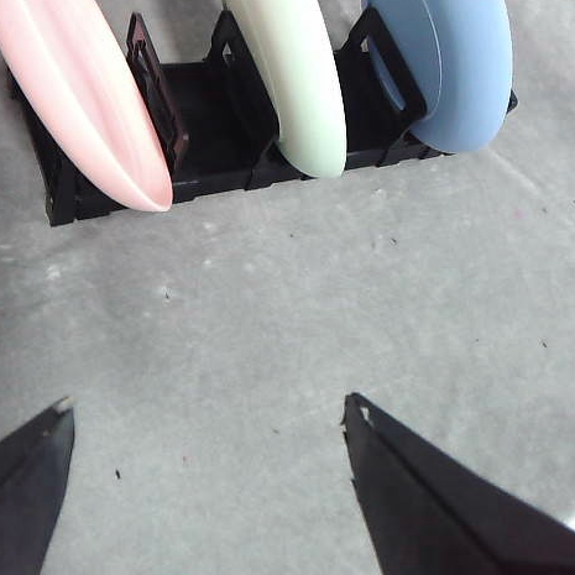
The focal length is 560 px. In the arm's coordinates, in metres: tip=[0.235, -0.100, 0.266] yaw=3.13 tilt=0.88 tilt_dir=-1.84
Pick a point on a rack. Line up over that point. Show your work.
Rack: at (214, 119)
Spot straight below the gripper: (93, 518)
Error right in the picture ≈ 0.068 m
Error up in the picture ≈ 0.299 m
Picture right, in the arm's axes = (cos(yaw), sin(yaw)) = (cos(3.13), sin(3.13)) = (-1.000, 0.012)
Picture up, in the arm's axes = (-sin(yaw), cos(yaw)) = (-0.012, -1.000)
Move = error right * picture right + error up * picture up = 0.068 * (-1.000, 0.012) + 0.299 * (-0.012, -1.000) = (-0.072, -0.298) m
New position = tip + move = (0.235, -0.100) + (-0.072, -0.298) = (0.163, -0.398) m
Length of the move = sqrt((-0.072)^2 + (-0.298)^2) = 0.307 m
Lined up before moving (within 0.02 m)? 0.307 >= 0.02, so no
